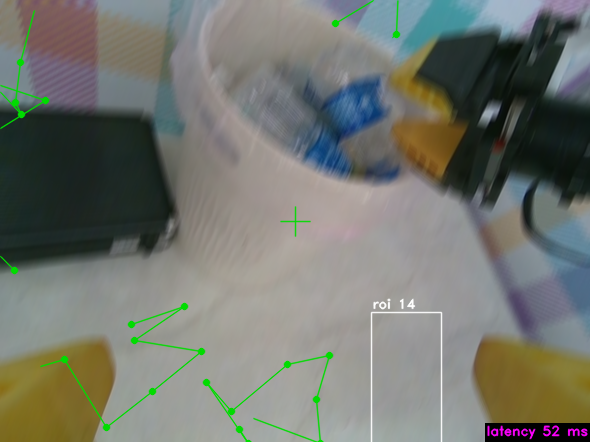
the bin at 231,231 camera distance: 39.5 cm
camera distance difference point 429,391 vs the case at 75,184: 12.7 cm
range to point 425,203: 82.1 cm
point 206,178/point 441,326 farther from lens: Point 441,326
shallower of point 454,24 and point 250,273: Point 250,273
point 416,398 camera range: 55.5 cm
